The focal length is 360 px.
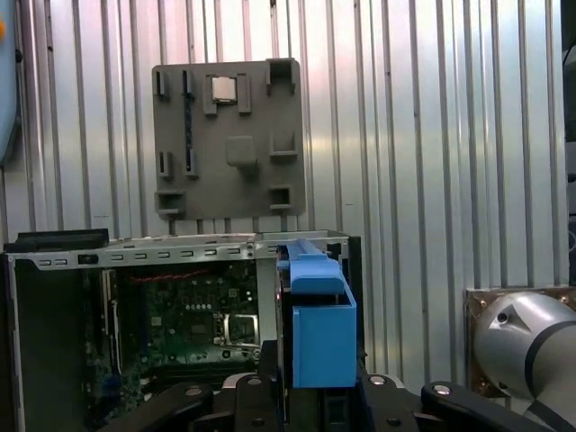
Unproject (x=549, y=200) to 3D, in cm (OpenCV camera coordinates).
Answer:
(38.8, -2.9, 52.0)

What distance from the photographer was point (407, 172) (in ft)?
1.69

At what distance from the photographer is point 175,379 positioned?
481 mm

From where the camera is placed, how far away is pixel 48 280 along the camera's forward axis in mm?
410

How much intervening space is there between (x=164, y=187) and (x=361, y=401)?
1.471 feet

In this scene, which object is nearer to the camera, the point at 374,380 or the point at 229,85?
the point at 374,380

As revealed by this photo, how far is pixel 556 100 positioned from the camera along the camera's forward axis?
0.52 metres

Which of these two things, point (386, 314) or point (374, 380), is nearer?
point (374, 380)

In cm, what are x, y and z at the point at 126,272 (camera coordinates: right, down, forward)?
(-20.1, 6.6, 44.8)

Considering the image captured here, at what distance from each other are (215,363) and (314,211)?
253mm

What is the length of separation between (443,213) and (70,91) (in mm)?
563

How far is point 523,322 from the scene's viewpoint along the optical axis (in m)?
0.46

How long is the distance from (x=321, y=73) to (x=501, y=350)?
448 millimetres

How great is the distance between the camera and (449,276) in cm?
51.9

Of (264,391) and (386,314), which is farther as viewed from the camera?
(386,314)

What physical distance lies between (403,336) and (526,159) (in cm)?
31.5

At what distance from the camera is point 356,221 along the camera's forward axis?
1.687 feet

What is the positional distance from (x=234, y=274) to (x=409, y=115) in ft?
1.10

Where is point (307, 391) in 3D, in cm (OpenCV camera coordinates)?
(0.7, 5.5, 11.5)

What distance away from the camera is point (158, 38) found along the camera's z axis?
50.5cm

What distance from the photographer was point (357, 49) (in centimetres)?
51.2
